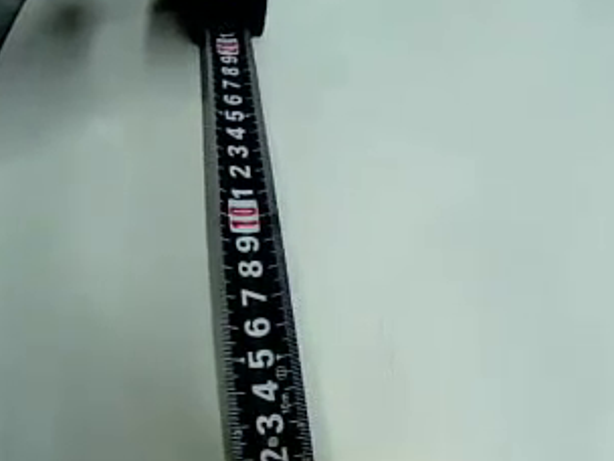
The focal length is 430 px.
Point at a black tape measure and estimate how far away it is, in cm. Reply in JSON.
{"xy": [267, 427], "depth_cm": 12.1}
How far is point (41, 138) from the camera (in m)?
0.18
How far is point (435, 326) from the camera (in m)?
0.14
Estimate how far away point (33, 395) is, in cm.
14.0
